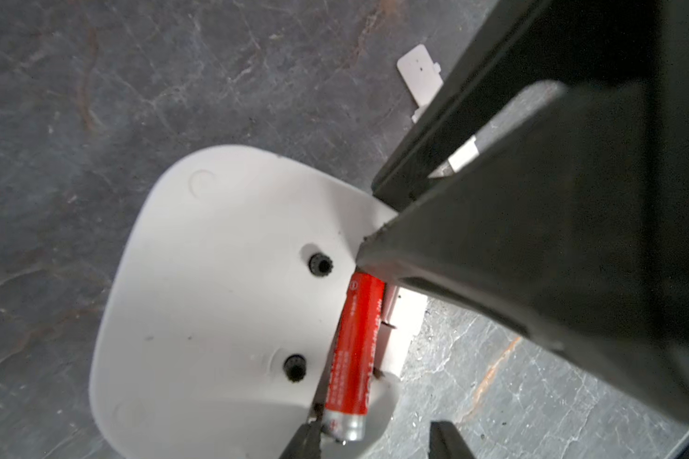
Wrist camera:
(1) How much should the claw move across and up or down to aim at the battery seen at (x=354, y=349)?
[1] 0.1in to the left; 1.0in down
[2] 0.1in to the left; 1.0in up
Solution: 2
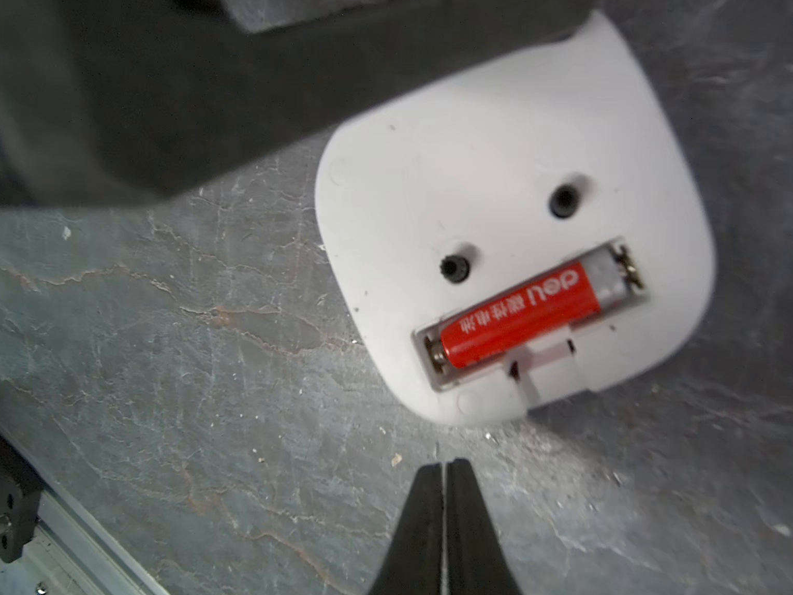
(2) How much should the claw move across and up or down to aim at the red battery seen at (x=520, y=314)?
[1] 0.7in to the right; 1.7in up
[2] 0.7in to the right; 1.7in down
Solution: 1
